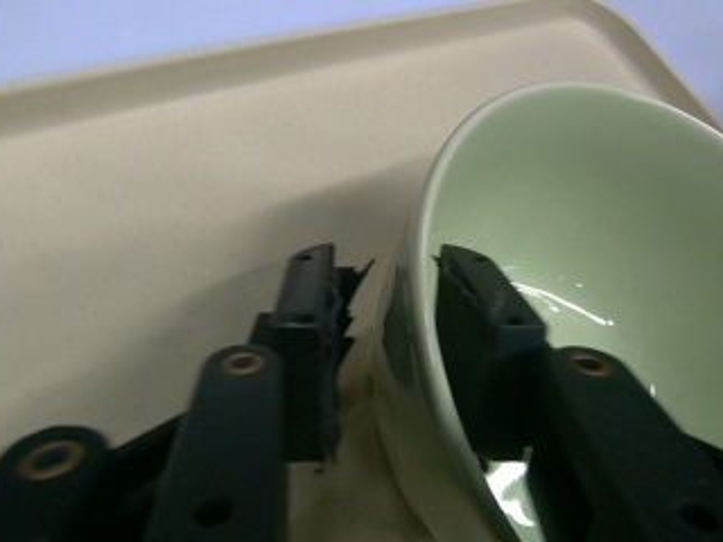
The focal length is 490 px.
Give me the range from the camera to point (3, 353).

About 10.5 centimetres.

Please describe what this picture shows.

The picture shows a black gripper with its two fingers on either side of the rim of a glossy pale green bowl, which rests on a beige tray.

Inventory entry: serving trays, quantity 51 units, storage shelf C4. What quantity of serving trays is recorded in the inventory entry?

The recorded quantity is 51 units.

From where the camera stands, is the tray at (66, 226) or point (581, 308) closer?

The tray at (66, 226).

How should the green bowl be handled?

It should be held firmly by the rim and moved slowly, as it may chip or break if dropped.

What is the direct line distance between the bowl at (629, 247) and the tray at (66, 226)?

About 17.6 centimetres.

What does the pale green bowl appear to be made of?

Glazed ceramic

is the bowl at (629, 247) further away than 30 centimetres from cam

No.

